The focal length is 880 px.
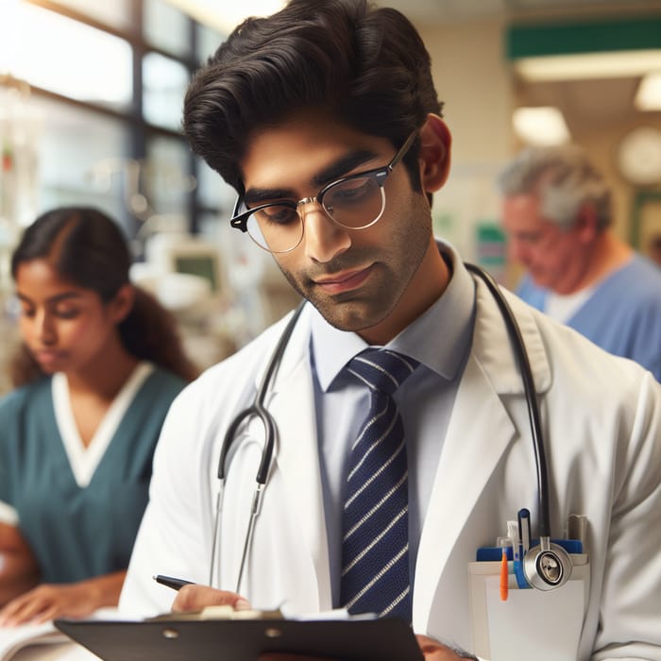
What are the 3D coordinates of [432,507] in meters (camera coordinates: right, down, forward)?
(0.13, 0.23, 1.12)

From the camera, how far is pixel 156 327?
2.05m

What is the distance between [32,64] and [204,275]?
1.41m

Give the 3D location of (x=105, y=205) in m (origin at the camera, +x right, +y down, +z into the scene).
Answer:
(-1.24, -0.69, 4.84)

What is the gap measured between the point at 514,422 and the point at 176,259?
2.69 meters

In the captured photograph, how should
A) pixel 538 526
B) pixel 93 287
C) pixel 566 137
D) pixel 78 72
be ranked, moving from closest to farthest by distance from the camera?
pixel 538 526 → pixel 93 287 → pixel 78 72 → pixel 566 137

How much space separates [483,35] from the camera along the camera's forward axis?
5.62 meters

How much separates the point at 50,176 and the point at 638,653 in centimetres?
388

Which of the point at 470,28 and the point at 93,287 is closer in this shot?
the point at 93,287

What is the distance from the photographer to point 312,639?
0.83 metres

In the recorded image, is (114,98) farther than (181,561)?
Yes

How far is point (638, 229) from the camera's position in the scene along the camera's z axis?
823 centimetres

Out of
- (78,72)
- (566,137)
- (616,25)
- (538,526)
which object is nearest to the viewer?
(538,526)

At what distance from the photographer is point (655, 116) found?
24.9 ft

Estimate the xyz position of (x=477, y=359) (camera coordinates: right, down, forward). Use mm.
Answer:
(200, 39, 1196)

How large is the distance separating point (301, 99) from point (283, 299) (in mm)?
2457

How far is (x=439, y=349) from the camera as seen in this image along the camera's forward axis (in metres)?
1.20

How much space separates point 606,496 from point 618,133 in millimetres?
7722

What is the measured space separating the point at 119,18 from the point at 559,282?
3316 millimetres

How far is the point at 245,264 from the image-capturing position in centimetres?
396

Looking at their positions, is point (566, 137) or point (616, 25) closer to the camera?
point (616, 25)

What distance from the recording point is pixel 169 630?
0.82m

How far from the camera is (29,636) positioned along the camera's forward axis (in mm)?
1285
